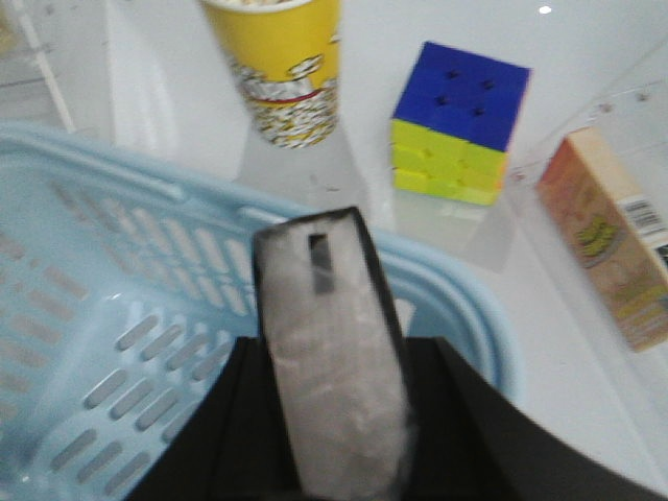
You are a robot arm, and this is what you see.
> Tell me how wide the colour cube is. Tell me briefly.
The true width of the colour cube is 8.6cm.
> If I'm looking through this camera, how far away is the popcorn cup seen at (279, 46)? Tell me briefly.
In camera coordinates, the popcorn cup seen at (279, 46) has a depth of 35.8cm.
